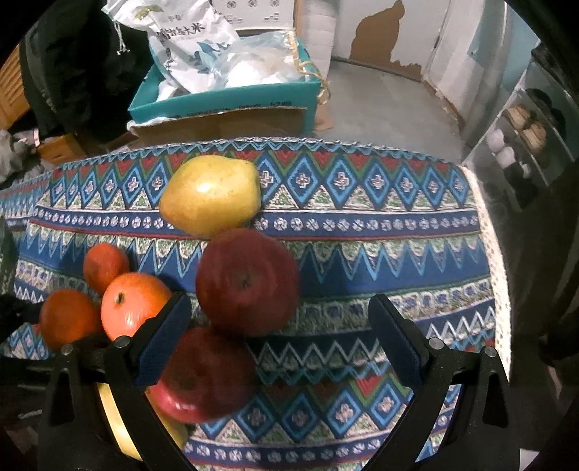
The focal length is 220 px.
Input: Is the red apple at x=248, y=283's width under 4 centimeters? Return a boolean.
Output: False
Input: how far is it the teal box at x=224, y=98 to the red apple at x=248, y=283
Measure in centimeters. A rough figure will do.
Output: Roughly 32 centimeters in a straight line.
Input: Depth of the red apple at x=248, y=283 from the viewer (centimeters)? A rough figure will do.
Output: Depth: 12 centimeters.
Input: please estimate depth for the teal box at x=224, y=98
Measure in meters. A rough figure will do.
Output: Its depth is about 0.31 meters.
